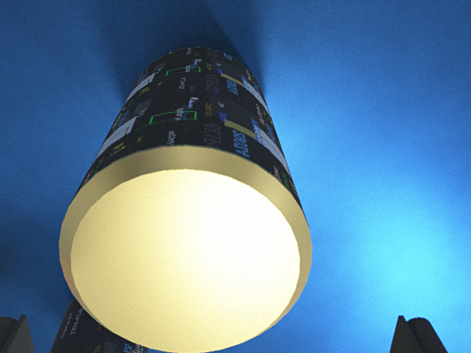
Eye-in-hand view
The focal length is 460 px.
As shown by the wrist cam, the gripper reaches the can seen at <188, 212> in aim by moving up.
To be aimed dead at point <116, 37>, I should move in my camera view up.
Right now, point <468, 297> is 24 centimetres from the gripper tips.
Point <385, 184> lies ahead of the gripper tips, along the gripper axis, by 14 centimetres.
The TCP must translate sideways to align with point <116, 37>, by 4 centimetres left.
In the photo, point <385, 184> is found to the right of the gripper.
